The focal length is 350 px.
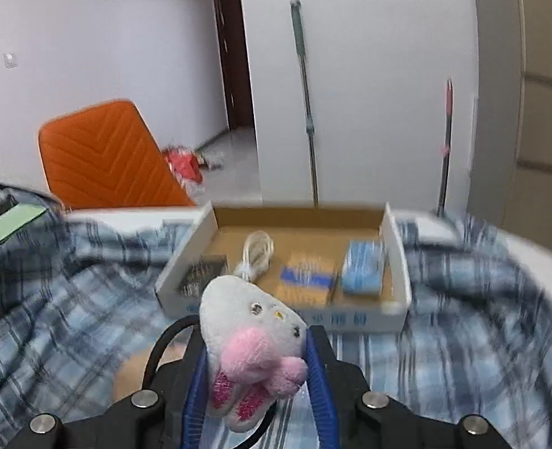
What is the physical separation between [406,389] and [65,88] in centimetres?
233.0

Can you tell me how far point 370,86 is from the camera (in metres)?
1.275

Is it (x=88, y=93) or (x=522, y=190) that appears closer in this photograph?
(x=522, y=190)

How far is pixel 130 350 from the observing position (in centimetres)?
29.4

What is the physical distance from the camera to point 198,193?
8.503 ft

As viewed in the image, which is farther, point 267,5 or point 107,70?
point 107,70

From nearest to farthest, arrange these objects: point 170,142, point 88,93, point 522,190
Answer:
1. point 522,190
2. point 88,93
3. point 170,142

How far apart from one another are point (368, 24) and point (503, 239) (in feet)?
3.573

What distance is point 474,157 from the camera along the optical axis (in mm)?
1249

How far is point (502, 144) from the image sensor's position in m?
0.912

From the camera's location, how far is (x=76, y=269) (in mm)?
387

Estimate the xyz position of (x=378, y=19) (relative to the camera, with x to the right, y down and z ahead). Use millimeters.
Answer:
(412, -803, 1135)

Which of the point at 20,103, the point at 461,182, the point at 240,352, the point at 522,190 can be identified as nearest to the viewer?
the point at 240,352

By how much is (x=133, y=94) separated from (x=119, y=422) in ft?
9.435

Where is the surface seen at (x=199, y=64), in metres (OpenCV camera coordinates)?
(-0.816, -1.782, 3.443)

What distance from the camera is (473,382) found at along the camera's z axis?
0.239 m

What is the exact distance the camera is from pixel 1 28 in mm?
1185

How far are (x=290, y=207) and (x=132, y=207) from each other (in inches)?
28.57

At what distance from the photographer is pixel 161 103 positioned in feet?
9.399

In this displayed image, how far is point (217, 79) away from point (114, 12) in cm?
191.9

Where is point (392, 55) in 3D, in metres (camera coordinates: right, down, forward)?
(0.466, -0.671, 1.190)

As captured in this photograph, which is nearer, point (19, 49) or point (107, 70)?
point (19, 49)

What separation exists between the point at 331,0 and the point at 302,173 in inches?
30.39
